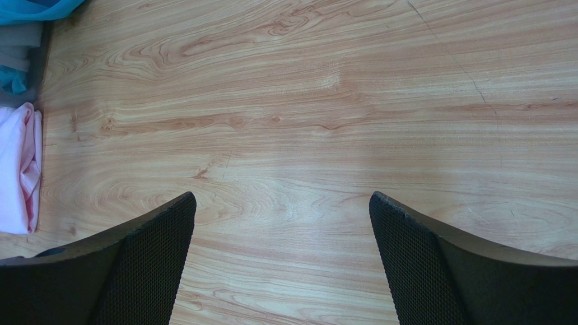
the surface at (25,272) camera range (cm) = 5.3
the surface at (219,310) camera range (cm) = 31.0
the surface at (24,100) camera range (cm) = 51.6
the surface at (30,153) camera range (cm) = 48.4
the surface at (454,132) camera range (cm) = 22.8
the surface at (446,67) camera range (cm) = 23.5
